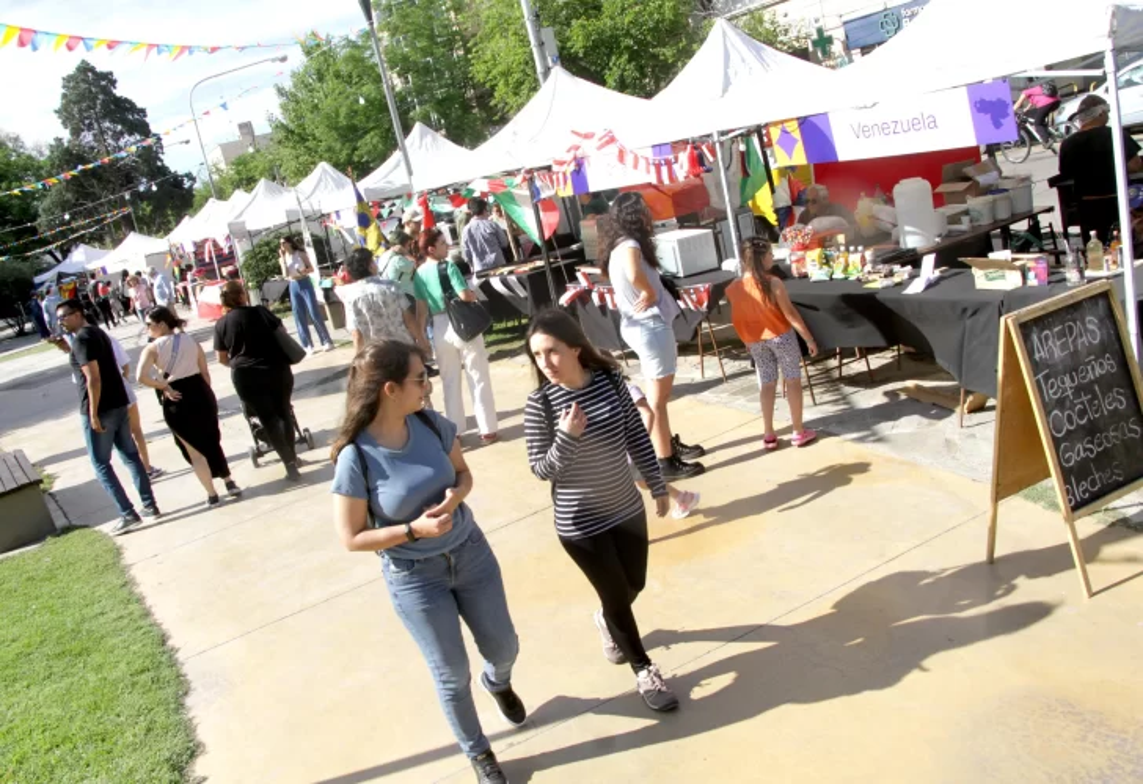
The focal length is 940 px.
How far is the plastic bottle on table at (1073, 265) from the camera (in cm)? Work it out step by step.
Edges: (1069, 240), (1074, 286)
True size ≈ 26.6 cm
Size in pixels = √((1074 − 1069)² + (286 − 240)²) = 46 px
Distance = focal length × true size ÷ size in pixels = 940 × 26.6 ÷ 46 = 543.6 cm
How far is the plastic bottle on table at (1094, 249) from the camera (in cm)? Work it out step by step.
Edges: (1093, 230), (1095, 272)
True size ≈ 24.3 cm
Size in pixels = √((1095 − 1093)² + (272 − 230)²) = 42 px
Distance = focal length × true size ÷ size in pixels = 940 × 24.3 ÷ 42 = 543.9 cm
